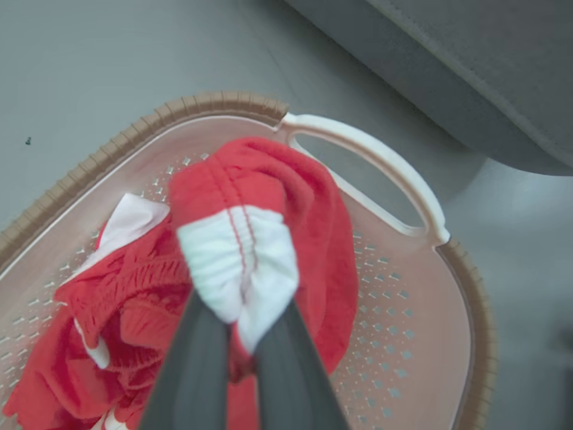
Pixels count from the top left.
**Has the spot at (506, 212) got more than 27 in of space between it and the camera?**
No

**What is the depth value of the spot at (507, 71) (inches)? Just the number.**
9.4

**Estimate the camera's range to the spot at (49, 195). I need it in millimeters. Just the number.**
124

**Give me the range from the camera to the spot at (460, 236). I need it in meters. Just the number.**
0.369

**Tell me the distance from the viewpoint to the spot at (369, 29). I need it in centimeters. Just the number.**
28.9

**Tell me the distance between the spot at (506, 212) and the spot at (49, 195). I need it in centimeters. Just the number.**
47.2

